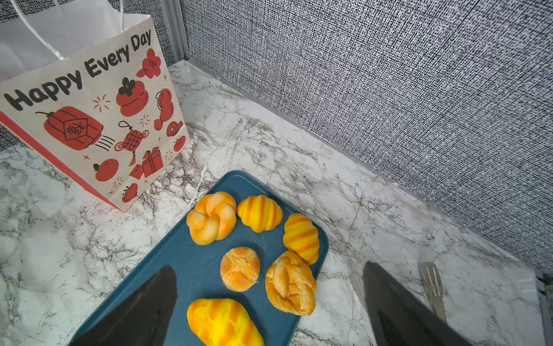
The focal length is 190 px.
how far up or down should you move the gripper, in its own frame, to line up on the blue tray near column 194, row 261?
down: 212 mm

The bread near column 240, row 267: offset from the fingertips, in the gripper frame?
left: 49 mm, down: 194 mm, forward: 157 mm

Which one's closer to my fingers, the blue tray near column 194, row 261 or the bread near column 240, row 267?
bread

